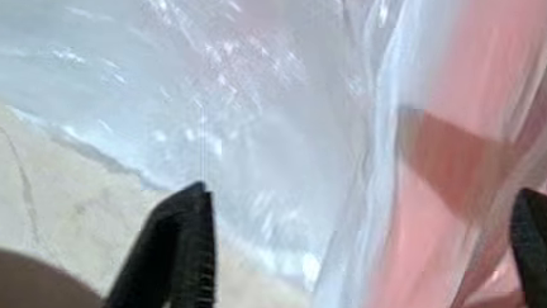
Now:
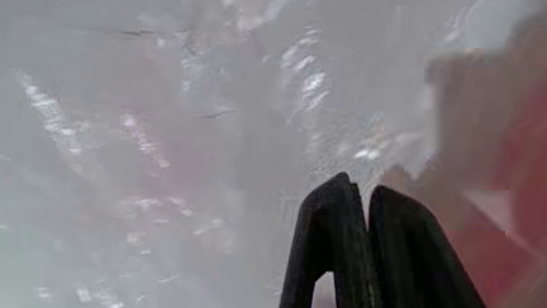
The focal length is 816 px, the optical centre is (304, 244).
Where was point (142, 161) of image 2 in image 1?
[225, 6]
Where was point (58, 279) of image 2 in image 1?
[169, 121]
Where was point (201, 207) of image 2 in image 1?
[279, 43]
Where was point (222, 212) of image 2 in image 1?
[297, 46]
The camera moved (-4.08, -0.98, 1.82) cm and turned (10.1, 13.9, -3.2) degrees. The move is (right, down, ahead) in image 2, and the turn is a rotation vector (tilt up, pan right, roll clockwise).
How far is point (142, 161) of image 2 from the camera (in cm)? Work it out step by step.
Match in image 1: (225, 6)
Lens distortion: small
Corrected for the turn = (225, 6) rotated by (-10.1, -13.9, 3.2) degrees = (33, 139)
Parallax in x = 33 - 142 = -109 px
Pixels from centre = 33 - 304 = -271 px
Depth = (focal length × move right - pixels from centre × move ahead) / parallax = (816 × (-4.08) - (-271) × 1.82) / (-109) = (-3329.28 - (-493.22)) / (-109) = -2836.06 / (-109) = 26.0 cm
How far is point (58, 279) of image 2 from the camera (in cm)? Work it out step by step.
Match in image 1: (169, 121)
Lens distortion: small
Corrected for the turn = (169, 121) rotated by (-10.1, -13.9, 3.2) degrees = (-41, 249)
Parallax in x = -41 - 58 = -99 px
Pixels from centre = -41 - 304 = -345 px
Depth = (focal length × move right - pixels from centre × move ahead) / parallax = (816 × (-4.08) - (-345) × 1.82) / (-99) = (-3329.28 - (-627.9)) / (-99) = -2701.38 / (-99) = 27.3 cm
